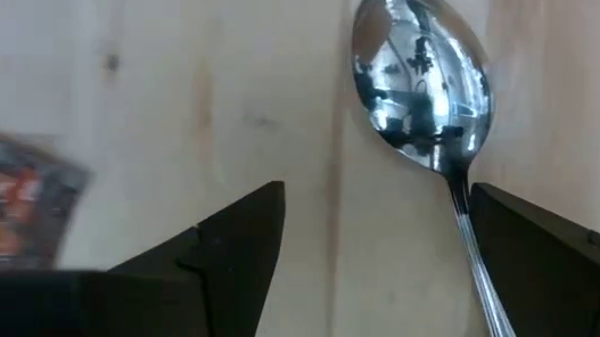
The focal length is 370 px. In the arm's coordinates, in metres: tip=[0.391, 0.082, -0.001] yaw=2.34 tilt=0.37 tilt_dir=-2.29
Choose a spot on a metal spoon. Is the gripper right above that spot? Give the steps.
Metal spoon: at (418, 57)
Spot straight below the gripper: (379, 193)
Error right in the image ≈ 0.011 m
Error up in the image ≈ 0.041 m
Image right, in the arm's axes = (cos(yaw), sin(yaw)) = (cos(2.34), sin(2.34)) = (-0.696, 0.718)
Image up, in the arm's axes = (-sin(yaw), cos(yaw)) = (-0.718, -0.696)
Move = error right × image right + error up × image up = 0.011 × (-0.696, 0.718) + 0.041 × (-0.718, -0.696) = (-0.037, -0.021) m
Goal = tip + move = (0.391, 0.082) + (-0.037, -0.021) = (0.354, 0.061) m
Distance to move = √((-0.037)² + (-0.021)²) = 0.043 m
Lined up (within 0.02 m)? 0.043 ≥ 0.02, so no
